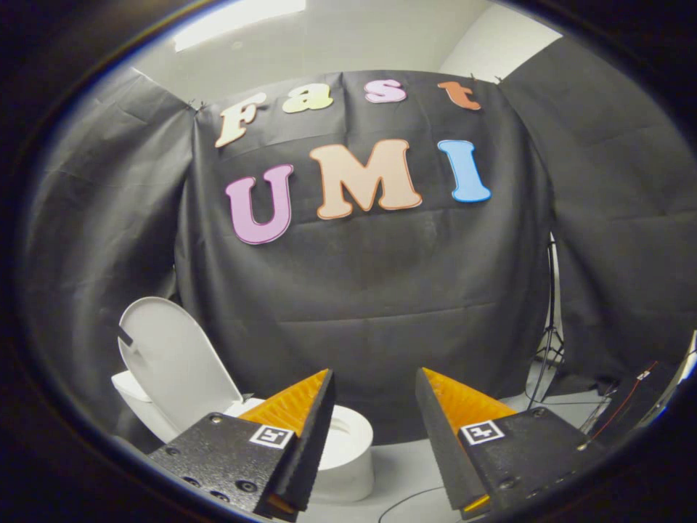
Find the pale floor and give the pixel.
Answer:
(410, 472)

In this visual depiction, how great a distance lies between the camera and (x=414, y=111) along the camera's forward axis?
2.446 ft

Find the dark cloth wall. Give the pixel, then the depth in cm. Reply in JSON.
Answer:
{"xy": [374, 290], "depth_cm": 71.8}

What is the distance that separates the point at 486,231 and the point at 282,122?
0.96 metres

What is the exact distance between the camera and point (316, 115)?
0.79m

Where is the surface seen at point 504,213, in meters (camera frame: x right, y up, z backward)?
(0.523, 0.196, -0.648)

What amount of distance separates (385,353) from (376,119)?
39.12 inches

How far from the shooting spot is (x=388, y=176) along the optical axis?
0.74m

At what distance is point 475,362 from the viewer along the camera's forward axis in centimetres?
66.4

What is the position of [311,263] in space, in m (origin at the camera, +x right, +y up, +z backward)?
(-0.121, -0.006, -0.749)

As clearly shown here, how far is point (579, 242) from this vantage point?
0.49 m

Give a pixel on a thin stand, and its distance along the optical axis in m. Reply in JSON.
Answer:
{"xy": [550, 327], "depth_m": 0.646}

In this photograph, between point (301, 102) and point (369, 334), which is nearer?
point (369, 334)

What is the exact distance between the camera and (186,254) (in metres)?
0.77

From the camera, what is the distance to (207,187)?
0.82 meters

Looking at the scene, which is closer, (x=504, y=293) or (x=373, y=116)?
(x=504, y=293)

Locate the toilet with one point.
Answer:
[344, 449]

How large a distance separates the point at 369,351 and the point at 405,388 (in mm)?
214

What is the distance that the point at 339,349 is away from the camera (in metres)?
0.72

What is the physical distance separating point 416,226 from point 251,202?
599 millimetres
